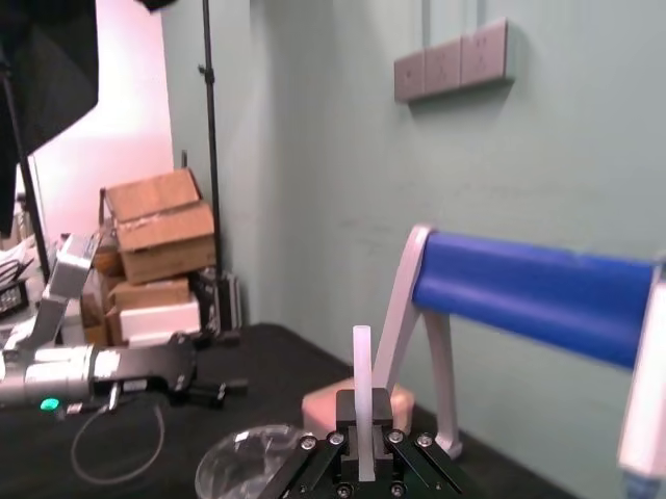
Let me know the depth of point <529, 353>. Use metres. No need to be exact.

~0.73 metres

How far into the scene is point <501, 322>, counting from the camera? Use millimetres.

~318 millimetres

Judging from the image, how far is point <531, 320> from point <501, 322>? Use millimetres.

~24 millimetres

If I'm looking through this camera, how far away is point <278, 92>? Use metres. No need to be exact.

~1.35 metres

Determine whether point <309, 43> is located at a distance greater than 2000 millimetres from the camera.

no

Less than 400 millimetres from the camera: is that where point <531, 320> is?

yes

